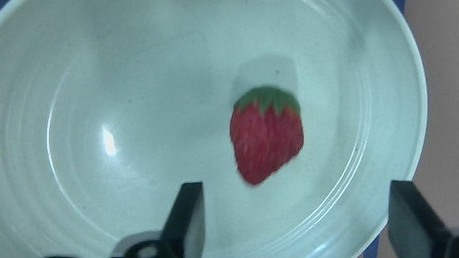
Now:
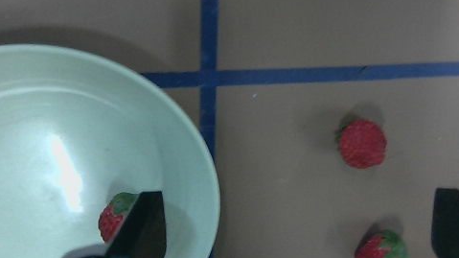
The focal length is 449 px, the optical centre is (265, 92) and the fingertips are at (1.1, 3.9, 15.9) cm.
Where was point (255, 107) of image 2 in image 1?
[452, 3]
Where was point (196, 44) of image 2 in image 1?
out of view
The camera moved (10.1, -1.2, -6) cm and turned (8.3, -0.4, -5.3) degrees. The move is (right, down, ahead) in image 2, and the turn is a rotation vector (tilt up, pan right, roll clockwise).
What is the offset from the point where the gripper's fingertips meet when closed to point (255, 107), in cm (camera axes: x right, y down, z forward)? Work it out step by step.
Match in image 1: (452, 3)
Lens distortion: small
Corrected for the turn = (452, 3) rotated by (-8.3, 0.4, 5.3) degrees = (457, 86)
Disparity in x = 457 - 255 = 202 px
Pixels from centre = 457 - 265 = 192 px
Depth = (focal length · move right - pixels from centre · move ahead) / disparity = (449 · 10.1 - 192 · (-6)) / 202 = (4534.9 - (-1152)) / 202 = 5686.9 / 202 = 28.2 cm
Right of the camera = (x - centre x) · depth / focal length = (255 - 265) · 28.2 / 449 = -0.6 cm
Down from the camera = (y - centre y) · depth / focal length = (107 - 92) · 28.2 / 449 = 0.9 cm
From the fingertips = (right, down, depth) - fingertips = (-0.6, 0.9, 28.2) - (1.1, 3.9, 15.9) = (-1.7, -3.0, 12.3) cm
Between the fingers? no
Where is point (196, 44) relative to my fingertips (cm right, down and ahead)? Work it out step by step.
Match in image 1: out of view, so can't triangulate
Estimated depth ≈ 26.1 cm
Right of the camera = (x - centre x) · depth / focal length = (196 - 265) · 26.1 / 449 = -4.0 cm
Down from the camera = (y - centre y) · depth / focal length = (44 - 92) · 26.1 / 449 = -2.8 cm
From the fingertips = (right, down, depth) - fingertips = (-4.0, -2.8, 26.1) - (1.1, 3.9, 15.9) = (-5.1, -6.7, 10.2) cm
Between the fingers? no
